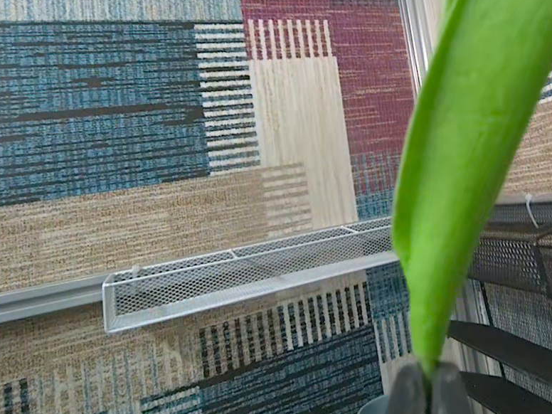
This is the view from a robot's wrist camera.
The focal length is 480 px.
Verify: pixel [536, 186] has smaller depth from the camera than pixel [469, 244]. No
Give me the depth of pixel [550, 129]. In camera coordinates, pixel [550, 129] has a depth of 0.526 m.
For this image, determine the depth of pixel [257, 13]. The z-distance from the camera to pixel [257, 13] is 0.764 m.
Distance of pixel [448, 285] from the lens? The picture puts pixel [448, 285] at a depth of 0.086 m.
